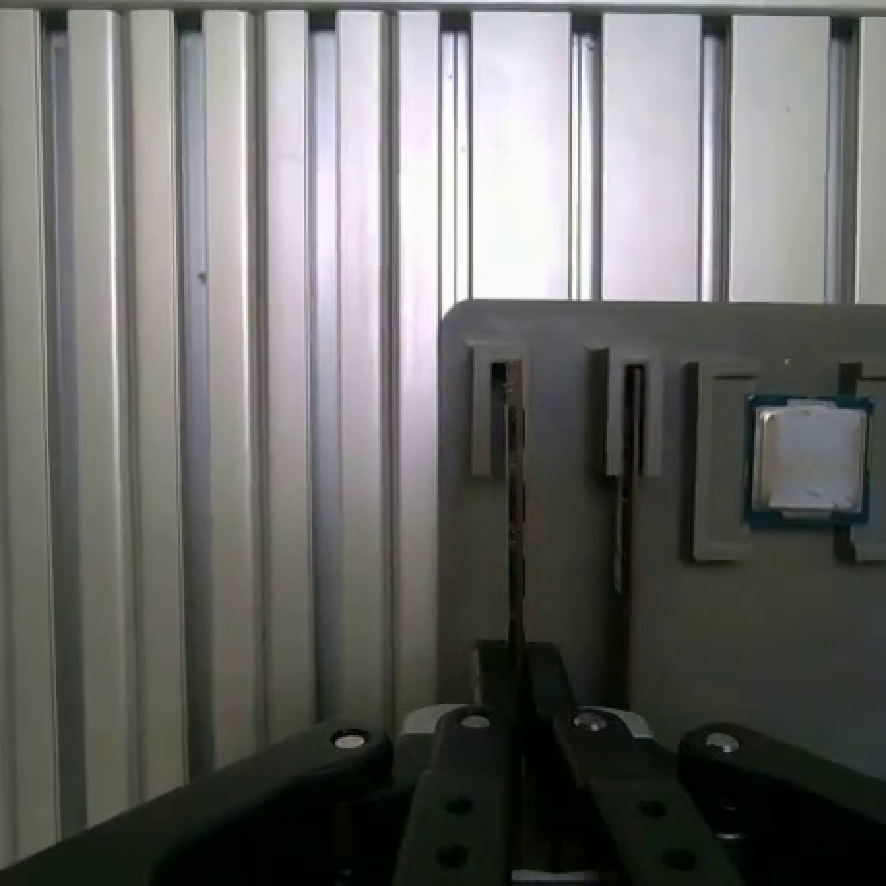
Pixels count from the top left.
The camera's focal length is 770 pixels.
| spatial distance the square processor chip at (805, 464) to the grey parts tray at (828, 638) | 2.3 inches. |
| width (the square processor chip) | 1.3 inches. |
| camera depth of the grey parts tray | 9.1 inches. |
